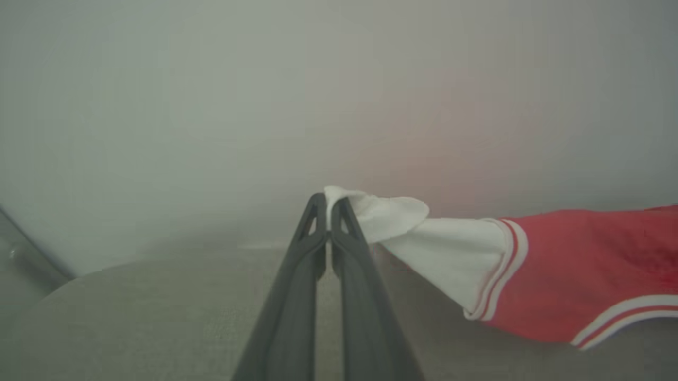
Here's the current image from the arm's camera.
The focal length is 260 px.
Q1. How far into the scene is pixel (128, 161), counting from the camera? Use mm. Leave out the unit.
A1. 416

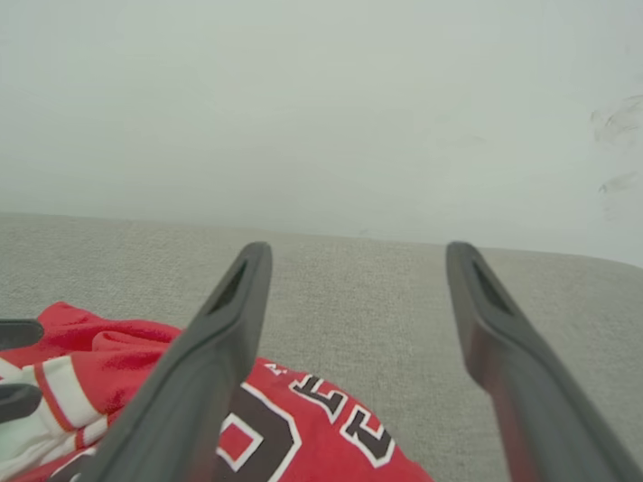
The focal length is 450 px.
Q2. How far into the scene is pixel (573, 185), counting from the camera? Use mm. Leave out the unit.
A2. 598

